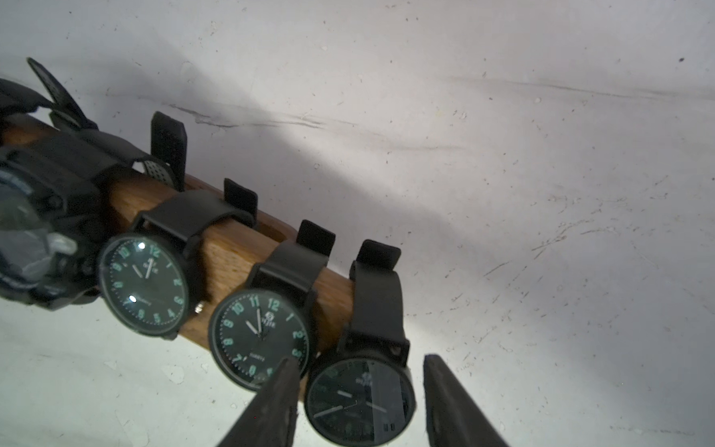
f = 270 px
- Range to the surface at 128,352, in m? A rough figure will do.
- 0.19 m.
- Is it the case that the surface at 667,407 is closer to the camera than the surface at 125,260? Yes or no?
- No.
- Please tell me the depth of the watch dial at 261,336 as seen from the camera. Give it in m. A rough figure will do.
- 0.10 m.
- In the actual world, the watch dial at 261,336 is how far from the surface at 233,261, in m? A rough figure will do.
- 0.03 m.
